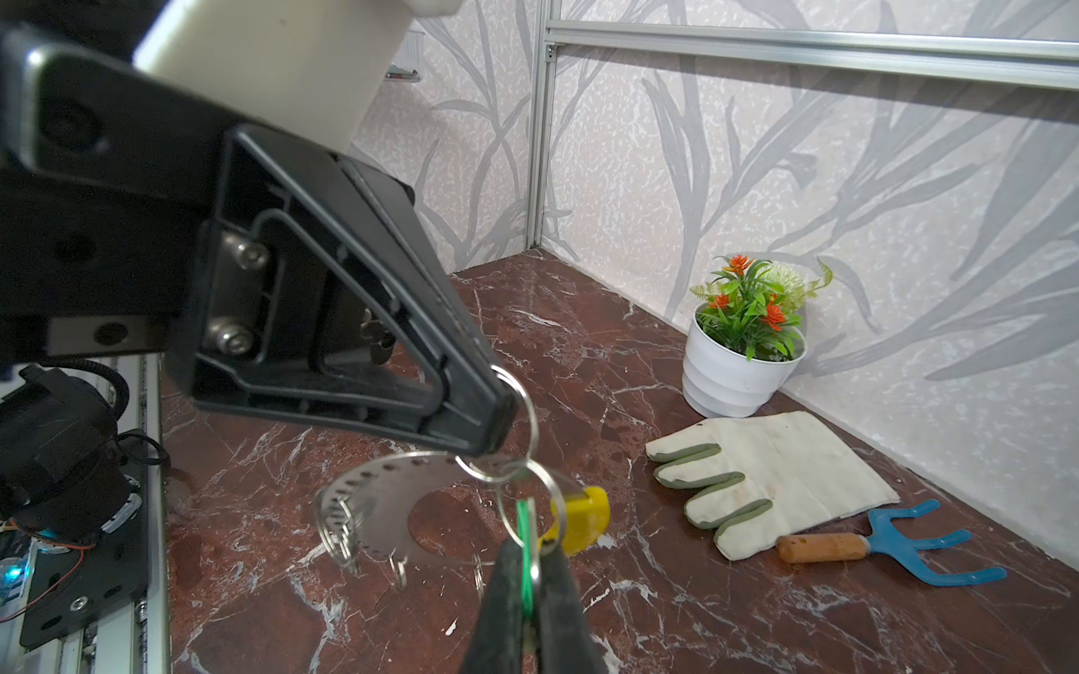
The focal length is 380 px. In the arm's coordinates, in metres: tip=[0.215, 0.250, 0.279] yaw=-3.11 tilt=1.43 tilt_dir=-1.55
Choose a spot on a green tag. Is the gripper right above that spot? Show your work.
Green tag: at (526, 586)
Spot straight below the gripper: below the picture
Error right in the picture ≈ 0.001 m
Error up in the picture ≈ -0.012 m (measured in the arm's xy plane; from this camera angle, the point appears above the landing spot)
Picture right, in the arm's axes = (cos(yaw), sin(yaw)) = (cos(-3.11), sin(-3.11)) = (-1.000, -0.032)
Picture up, in the arm's axes = (-sin(yaw), cos(yaw)) = (0.032, -1.000)
Move = error right × picture right + error up × picture up = 0.001 × (-1.000, -0.032) + (-0.012) × (0.032, -1.000) = (-0.001, 0.012) m
New position = tip + move = (0.215, 0.250) + (-0.001, 0.012) = (0.214, 0.262) m
Length of the move = √((-0.001)² + 0.012²) = 0.012 m
Lined up (within 0.02 m)? 0.012 < 0.02, so yes
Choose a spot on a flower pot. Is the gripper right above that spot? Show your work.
Flower pot: at (728, 385)
Spot straight below the gripper: below the picture
Error right in the picture ≈ 0.262 m
Error up in the picture ≈ 0.295 m
Picture right, in the arm's axes = (cos(yaw), sin(yaw)) = (cos(-3.11), sin(-3.11)) = (-1.000, -0.032)
Picture up, in the arm's axes = (-sin(yaw), cos(yaw)) = (0.032, -1.000)
Move = error right × picture right + error up × picture up = 0.262 × (-1.000, -0.032) + 0.295 × (0.032, -1.000) = (-0.253, -0.303) m
New position = tip + move = (0.215, 0.250) + (-0.253, -0.303) = (-0.038, -0.053) m
Length of the move = √((-0.253)² + (-0.303)²) = 0.395 m
Lined up (within 0.02 m)? 0.395 ≥ 0.02, so no
